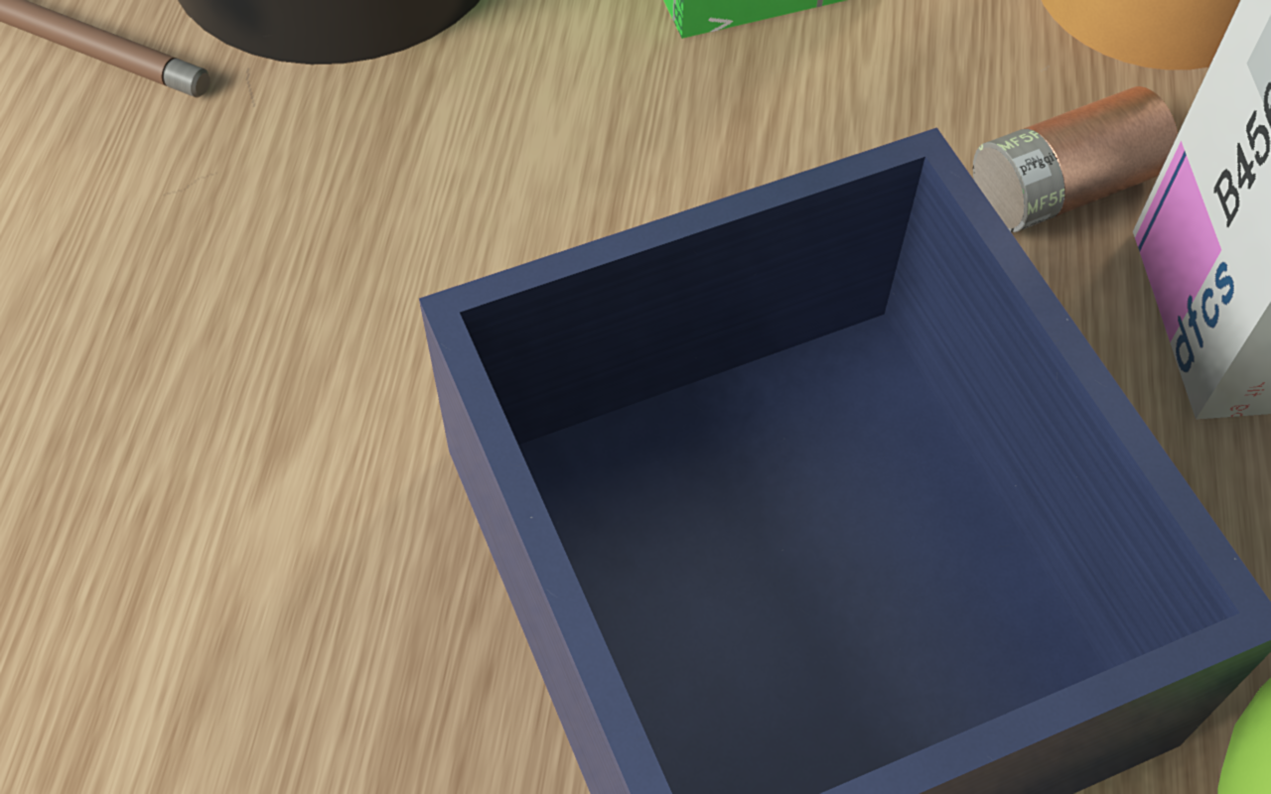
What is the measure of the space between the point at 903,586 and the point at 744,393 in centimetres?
6.5

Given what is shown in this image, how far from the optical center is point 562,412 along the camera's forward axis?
0.37 meters

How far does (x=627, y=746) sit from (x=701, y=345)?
0.13 m

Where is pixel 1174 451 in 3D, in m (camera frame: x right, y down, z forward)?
(0.138, 0.014, 0.382)

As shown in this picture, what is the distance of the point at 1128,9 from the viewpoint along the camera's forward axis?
1.439 feet

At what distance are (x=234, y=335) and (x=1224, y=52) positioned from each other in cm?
25.9

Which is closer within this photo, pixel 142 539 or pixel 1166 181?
pixel 142 539

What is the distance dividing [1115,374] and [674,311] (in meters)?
0.12

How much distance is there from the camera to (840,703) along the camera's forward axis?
342 millimetres

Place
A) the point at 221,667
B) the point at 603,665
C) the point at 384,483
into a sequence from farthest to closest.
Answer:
1. the point at 384,483
2. the point at 221,667
3. the point at 603,665

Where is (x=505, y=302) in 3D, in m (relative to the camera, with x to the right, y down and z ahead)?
(-0.028, -0.021, 0.326)

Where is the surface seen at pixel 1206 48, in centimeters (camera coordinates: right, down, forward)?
(17.1, -10.4, 44.5)

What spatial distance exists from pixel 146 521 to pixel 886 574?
182 mm

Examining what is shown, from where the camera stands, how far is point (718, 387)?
1.271 feet

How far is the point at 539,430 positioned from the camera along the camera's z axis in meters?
0.38

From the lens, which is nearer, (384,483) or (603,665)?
(603,665)

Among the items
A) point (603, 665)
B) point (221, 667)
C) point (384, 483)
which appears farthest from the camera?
point (384, 483)

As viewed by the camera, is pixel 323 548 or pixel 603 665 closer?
pixel 603 665

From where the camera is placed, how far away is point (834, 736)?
13.31 inches

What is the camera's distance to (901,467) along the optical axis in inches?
14.77

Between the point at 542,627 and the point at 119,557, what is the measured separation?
119mm

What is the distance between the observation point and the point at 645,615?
353mm

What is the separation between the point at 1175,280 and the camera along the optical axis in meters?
0.39
